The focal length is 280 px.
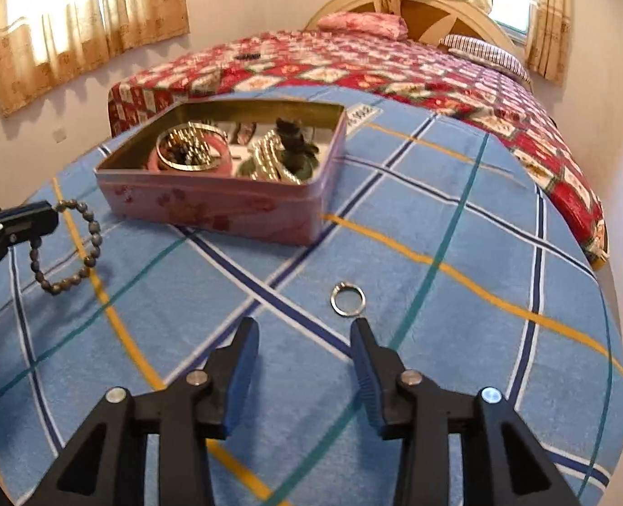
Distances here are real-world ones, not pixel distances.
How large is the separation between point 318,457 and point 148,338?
0.112 metres

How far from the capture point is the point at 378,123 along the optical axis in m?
0.299

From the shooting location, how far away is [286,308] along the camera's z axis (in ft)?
0.492

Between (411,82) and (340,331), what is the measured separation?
516 mm

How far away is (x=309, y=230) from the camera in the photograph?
0.173m

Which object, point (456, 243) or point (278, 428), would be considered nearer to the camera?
point (278, 428)

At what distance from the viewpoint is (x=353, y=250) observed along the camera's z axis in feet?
0.582

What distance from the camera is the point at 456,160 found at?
9.72 inches

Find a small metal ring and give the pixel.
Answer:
(348, 300)

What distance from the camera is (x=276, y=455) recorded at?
0.319 ft

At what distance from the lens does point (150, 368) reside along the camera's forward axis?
4.84 inches

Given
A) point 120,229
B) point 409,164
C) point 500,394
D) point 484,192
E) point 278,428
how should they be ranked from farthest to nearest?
point 409,164, point 484,192, point 120,229, point 278,428, point 500,394

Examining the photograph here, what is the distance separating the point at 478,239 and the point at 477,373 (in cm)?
10.2

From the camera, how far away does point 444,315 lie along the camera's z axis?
0.141m

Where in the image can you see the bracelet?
(83, 249)

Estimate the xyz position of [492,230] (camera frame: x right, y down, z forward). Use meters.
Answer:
(0.142, -0.018, 0.185)

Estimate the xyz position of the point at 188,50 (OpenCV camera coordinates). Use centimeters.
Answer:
(-97.0, -164.2, 163.8)

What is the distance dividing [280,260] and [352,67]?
1.871ft

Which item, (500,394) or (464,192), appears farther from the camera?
(464,192)
